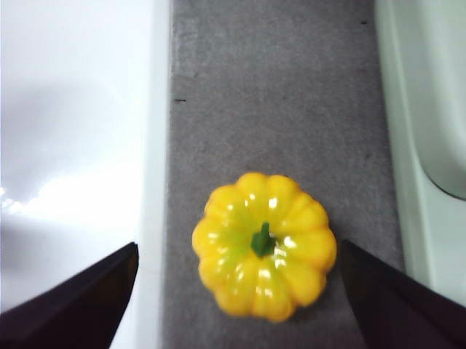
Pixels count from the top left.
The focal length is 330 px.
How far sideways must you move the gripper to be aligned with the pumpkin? I'd say 0.012 m right.
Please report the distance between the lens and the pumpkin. 0.165 m or so.
